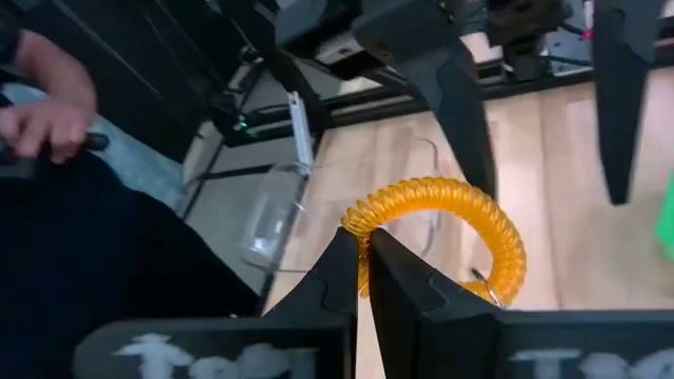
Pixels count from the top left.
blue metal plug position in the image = no blue metal plug in view
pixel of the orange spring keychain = (442, 225)
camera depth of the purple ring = purple ring not found
